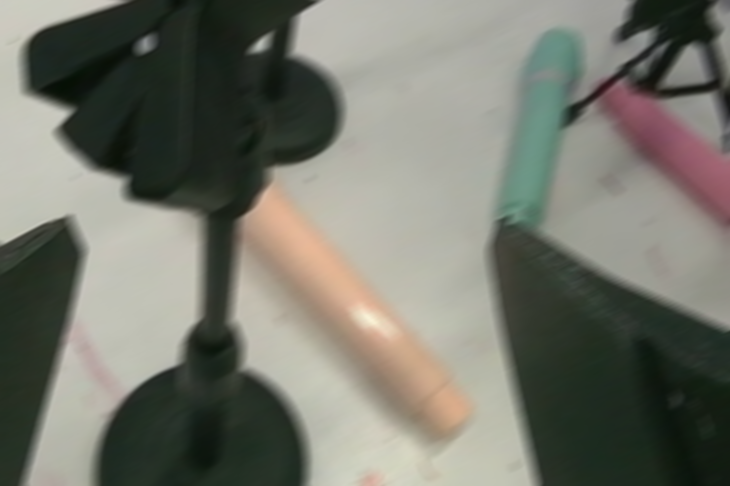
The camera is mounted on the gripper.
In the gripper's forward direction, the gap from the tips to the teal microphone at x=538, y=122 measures 29.3cm.
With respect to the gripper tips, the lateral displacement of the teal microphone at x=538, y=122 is 17.8cm to the right.
